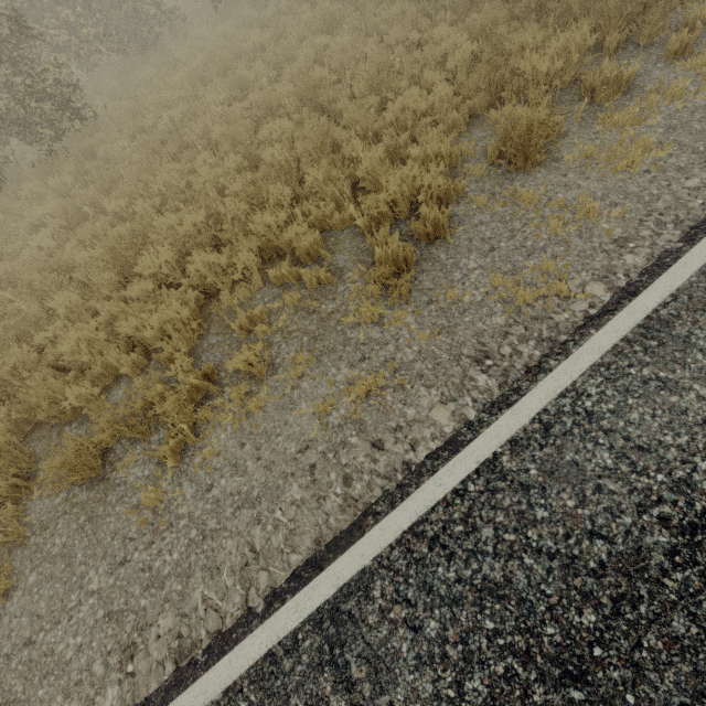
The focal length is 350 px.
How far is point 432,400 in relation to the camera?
131 inches

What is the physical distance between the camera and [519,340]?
3.40 m

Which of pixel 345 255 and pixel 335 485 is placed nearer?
pixel 335 485

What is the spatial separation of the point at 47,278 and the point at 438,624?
7519 millimetres

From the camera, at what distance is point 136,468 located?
12.7 feet

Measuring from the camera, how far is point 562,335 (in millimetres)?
3277

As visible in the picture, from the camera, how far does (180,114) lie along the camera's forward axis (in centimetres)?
857

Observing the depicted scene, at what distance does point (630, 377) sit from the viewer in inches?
110

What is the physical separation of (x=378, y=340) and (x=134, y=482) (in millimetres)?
3033

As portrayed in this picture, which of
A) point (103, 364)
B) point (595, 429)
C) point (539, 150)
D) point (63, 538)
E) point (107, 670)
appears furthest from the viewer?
point (103, 364)

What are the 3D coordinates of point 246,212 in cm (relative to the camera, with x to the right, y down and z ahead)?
(-166, -219, 551)

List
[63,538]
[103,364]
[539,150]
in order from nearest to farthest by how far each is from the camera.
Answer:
[63,538] → [539,150] → [103,364]

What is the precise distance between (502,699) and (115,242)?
304 inches

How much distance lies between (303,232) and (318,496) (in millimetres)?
3415

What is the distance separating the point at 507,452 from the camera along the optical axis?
276 cm

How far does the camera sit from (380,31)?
882 cm

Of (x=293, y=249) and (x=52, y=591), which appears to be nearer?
(x=52, y=591)

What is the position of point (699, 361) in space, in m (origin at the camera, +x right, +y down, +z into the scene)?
(2.66, 0.06, 2.71)

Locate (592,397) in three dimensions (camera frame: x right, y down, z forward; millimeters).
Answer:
(1904, 354, 2801)

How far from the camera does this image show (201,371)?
13.3ft

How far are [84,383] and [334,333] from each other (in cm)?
347

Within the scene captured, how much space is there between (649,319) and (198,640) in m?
4.55

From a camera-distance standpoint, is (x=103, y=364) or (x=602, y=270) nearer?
(x=602, y=270)
